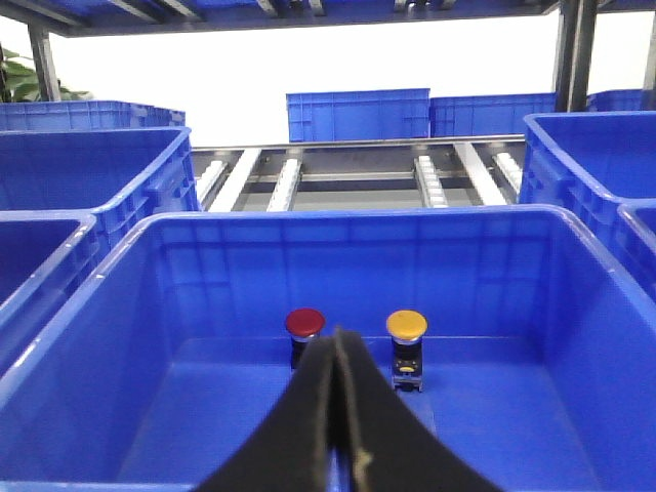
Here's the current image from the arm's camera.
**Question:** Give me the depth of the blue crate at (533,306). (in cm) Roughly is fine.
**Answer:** Approximately 53 cm.

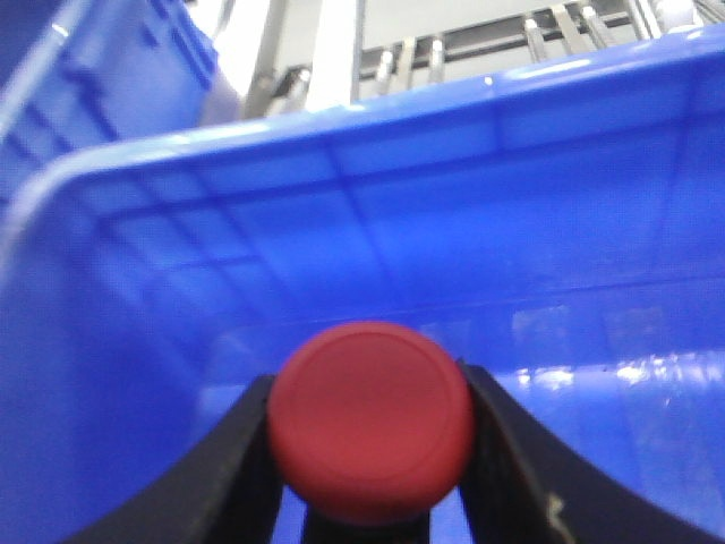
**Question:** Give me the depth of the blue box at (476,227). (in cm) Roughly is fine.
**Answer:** Approximately 27 cm.

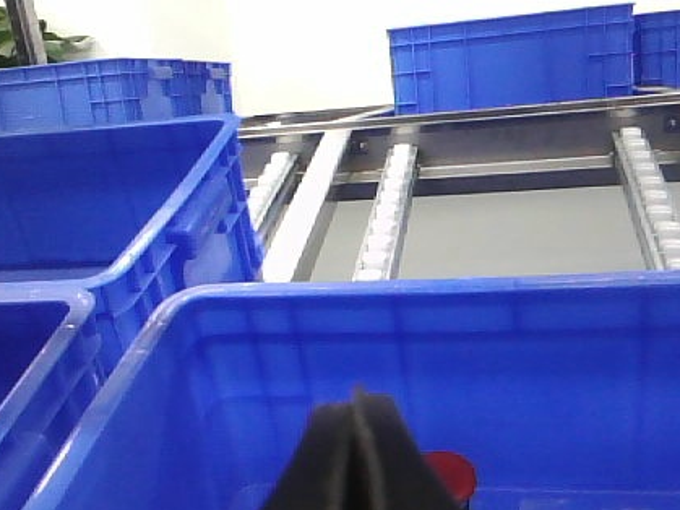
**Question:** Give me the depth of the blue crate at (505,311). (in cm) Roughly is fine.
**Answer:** Approximately 45 cm.

